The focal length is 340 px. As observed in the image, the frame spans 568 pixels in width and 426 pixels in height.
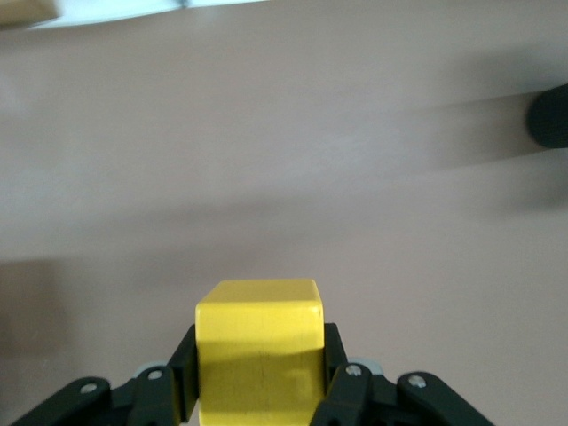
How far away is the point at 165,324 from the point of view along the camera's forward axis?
59.8 centimetres

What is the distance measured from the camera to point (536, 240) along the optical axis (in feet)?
1.872

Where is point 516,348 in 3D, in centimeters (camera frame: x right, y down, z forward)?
(40.0, 23.3, 59.2)

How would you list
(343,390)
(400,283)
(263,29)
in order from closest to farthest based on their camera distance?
1. (343,390)
2. (263,29)
3. (400,283)

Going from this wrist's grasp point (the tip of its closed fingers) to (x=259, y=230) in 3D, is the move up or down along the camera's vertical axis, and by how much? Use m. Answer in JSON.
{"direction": "up", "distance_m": 0.033}

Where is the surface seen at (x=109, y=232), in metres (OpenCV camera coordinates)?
(-0.301, 0.032, 0.581)

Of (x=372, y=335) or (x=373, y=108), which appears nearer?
(x=373, y=108)

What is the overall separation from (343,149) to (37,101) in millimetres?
509

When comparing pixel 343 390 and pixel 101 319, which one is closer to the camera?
pixel 343 390

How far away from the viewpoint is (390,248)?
57.7cm

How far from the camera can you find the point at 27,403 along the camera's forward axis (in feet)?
2.029

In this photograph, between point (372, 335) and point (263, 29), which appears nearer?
point (263, 29)

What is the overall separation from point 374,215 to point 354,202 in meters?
0.039

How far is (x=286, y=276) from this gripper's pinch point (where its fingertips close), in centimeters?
42.3

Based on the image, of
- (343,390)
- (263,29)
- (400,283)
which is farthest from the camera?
(400,283)

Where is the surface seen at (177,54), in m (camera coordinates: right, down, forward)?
(-0.174, -0.257, 0.548)

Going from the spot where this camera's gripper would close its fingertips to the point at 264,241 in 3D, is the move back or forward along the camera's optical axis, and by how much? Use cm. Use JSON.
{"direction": "forward", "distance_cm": 41.5}

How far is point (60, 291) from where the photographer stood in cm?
59.4

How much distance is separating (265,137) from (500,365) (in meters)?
0.566

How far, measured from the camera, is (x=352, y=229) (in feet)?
1.883

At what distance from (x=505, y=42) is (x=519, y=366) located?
0.546 meters

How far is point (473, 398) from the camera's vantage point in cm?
60.3

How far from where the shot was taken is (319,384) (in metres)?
0.135

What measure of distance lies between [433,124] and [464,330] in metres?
0.355

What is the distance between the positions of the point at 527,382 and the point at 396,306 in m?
0.273

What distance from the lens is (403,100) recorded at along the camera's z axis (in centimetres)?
55.0

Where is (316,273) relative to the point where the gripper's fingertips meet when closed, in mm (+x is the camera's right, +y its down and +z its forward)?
(62, 41, 419)
